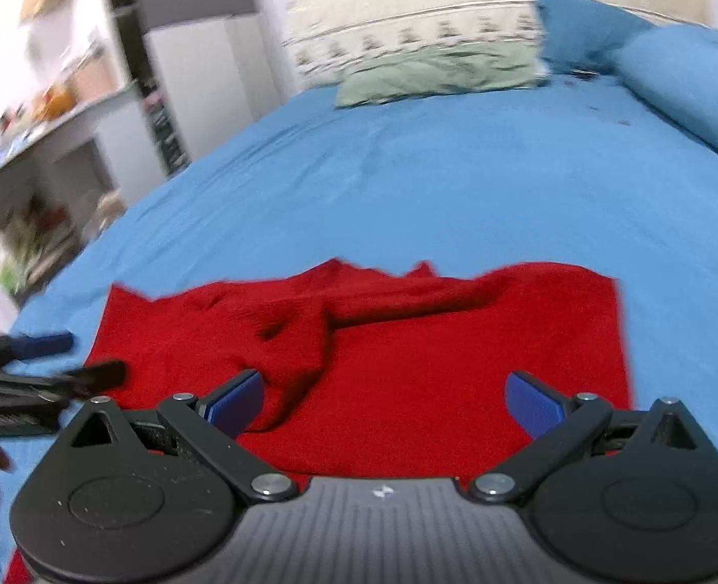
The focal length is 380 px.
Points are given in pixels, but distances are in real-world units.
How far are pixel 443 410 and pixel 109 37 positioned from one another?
4.106ft

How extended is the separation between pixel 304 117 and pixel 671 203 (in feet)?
3.33

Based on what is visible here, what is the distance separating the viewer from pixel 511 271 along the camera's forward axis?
28.8 cm

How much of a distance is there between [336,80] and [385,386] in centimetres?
152.4

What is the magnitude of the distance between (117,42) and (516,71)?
1.19 meters

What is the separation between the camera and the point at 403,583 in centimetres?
3.8

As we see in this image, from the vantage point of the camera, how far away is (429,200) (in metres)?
0.46

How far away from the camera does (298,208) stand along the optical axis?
53.6cm

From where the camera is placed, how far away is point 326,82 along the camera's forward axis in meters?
1.45

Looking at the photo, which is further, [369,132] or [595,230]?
[369,132]

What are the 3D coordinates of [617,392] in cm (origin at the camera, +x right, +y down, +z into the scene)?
(15.6, 6.2, 18.7)

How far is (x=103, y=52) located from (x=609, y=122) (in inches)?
51.97

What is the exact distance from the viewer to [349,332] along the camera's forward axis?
0.30m

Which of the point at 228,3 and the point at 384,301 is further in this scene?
the point at 228,3

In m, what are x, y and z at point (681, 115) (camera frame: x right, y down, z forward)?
(0.590, -0.329, 0.455)

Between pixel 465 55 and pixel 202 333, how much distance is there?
1.07 meters

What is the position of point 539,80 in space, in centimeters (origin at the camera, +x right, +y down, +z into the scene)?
(50.2, -60.1, 86.9)

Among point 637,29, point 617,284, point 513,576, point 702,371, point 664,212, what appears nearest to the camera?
point 513,576

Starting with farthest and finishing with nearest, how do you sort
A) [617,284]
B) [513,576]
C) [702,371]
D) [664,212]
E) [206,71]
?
[206,71] > [664,212] > [617,284] > [702,371] > [513,576]

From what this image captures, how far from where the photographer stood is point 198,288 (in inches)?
16.49

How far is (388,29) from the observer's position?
1244 millimetres

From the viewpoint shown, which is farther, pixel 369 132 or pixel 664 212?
pixel 369 132

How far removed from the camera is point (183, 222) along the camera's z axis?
609 millimetres
